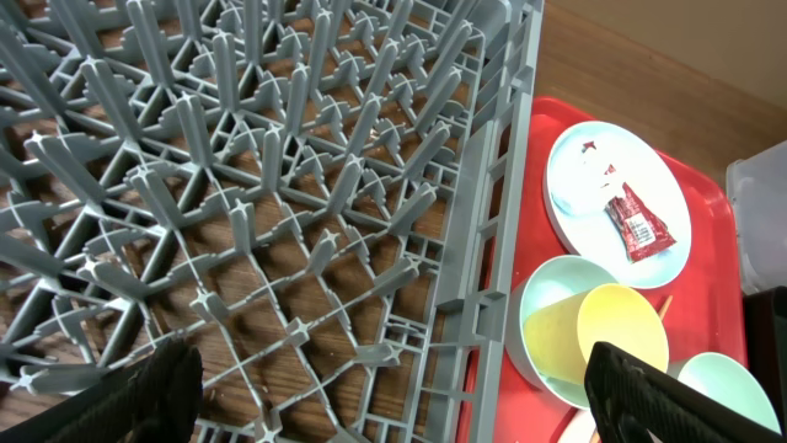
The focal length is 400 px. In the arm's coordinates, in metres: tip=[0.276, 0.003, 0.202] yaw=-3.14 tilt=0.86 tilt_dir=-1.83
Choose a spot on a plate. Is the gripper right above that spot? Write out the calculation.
Plate: pixel (588, 234)
Where the gripper would land: (307, 368)
Gap right in the image: about 0.269 m
Gap up in the image: about 0.132 m
Image right, in the arm's axes = (cos(yaw), sin(yaw)) = (cos(-3.14), sin(-3.14)) = (-1.000, -0.002)
Image up, in the arm's axes = (-sin(yaw), cos(yaw)) = (0.002, -1.000)
Move = gap right * image right + gap up * image up = 0.269 * (-1.000, -0.002) + 0.132 * (0.002, -1.000) = (-0.269, -0.133) m
New position = tip + move = (0.276, 0.003) + (-0.269, -0.133) = (0.007, -0.130) m
Distance to move = sqrt((-0.269)^2 + (-0.133)^2) = 0.300 m
Lined up (within 0.02 m)? 0.300 >= 0.02, so no
